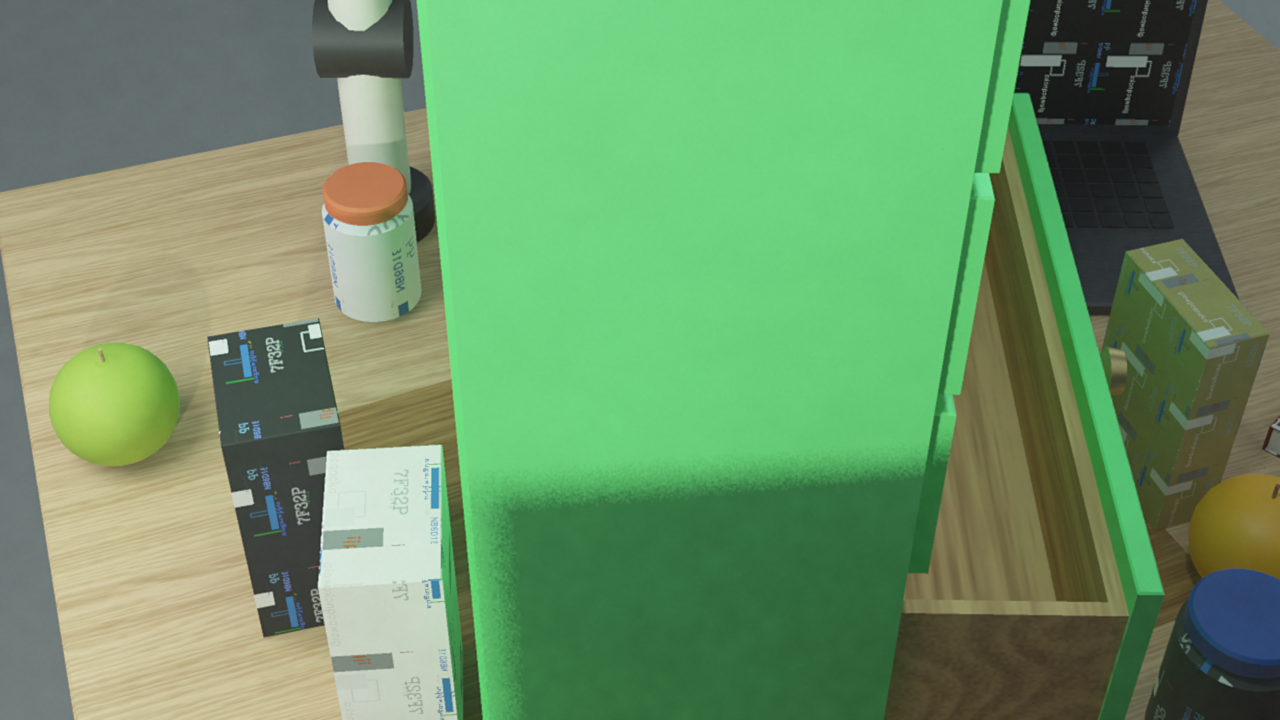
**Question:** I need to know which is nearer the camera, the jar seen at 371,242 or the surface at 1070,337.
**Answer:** The surface at 1070,337

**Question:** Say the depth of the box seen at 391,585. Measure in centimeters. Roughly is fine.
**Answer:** Approx. 84 cm

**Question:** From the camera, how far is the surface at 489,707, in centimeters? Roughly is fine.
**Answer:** Approx. 82 cm

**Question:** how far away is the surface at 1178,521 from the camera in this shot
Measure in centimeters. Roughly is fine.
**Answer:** Approx. 110 cm

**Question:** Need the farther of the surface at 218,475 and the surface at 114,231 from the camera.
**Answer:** The surface at 114,231

